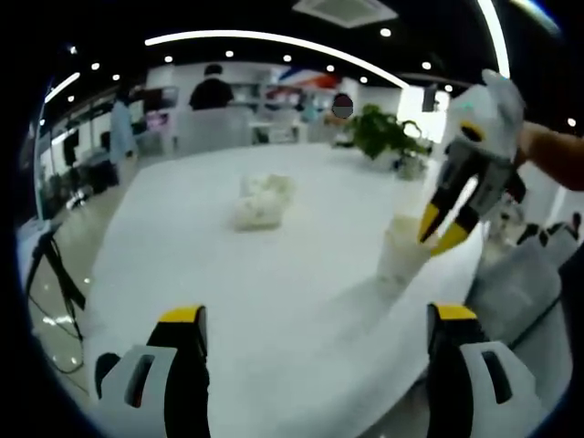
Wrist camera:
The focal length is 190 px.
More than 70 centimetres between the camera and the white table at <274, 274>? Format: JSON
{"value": false}
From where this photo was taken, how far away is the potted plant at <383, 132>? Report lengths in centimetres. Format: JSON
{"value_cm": 70.4}
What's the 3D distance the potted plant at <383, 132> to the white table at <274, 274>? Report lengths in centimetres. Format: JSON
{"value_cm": 71.5}
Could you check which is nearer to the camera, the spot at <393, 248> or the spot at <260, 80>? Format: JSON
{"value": "spot at <393, 248>"}
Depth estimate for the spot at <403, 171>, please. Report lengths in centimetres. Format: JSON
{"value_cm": 79.6}
